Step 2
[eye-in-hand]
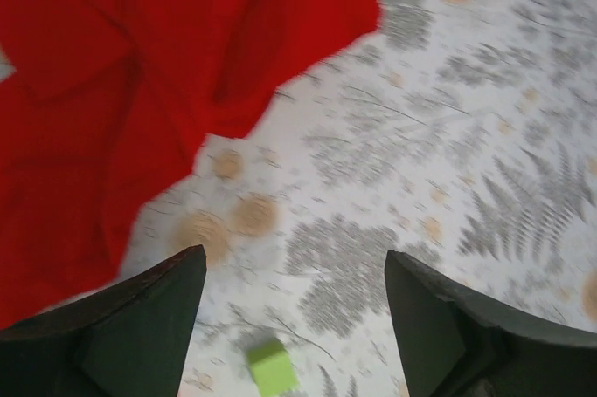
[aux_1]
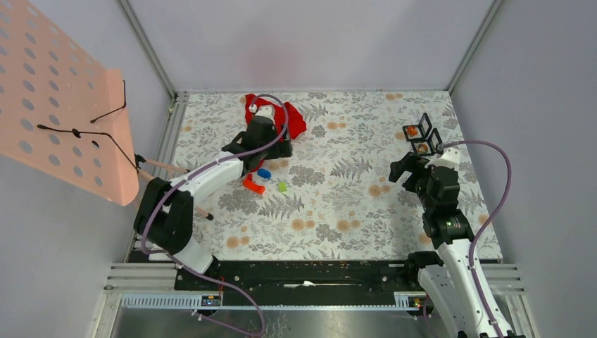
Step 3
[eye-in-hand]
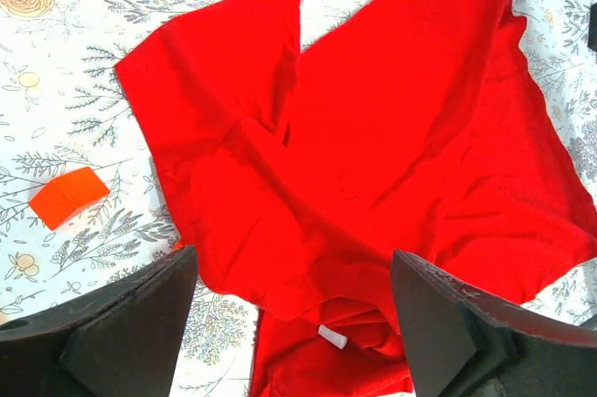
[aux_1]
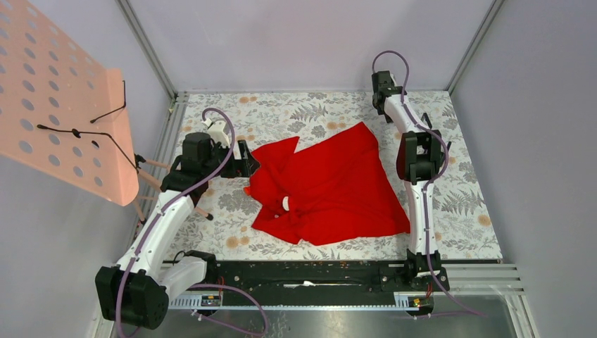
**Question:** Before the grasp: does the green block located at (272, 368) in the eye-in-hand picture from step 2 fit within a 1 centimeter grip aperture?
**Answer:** No.

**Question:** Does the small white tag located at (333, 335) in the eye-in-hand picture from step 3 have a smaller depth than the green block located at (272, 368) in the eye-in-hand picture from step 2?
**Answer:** No.

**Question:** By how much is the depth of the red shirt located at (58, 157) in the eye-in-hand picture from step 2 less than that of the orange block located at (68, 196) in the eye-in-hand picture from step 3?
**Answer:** 4.3 centimeters.

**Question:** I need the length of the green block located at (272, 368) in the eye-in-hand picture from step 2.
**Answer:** 3.6 centimeters.

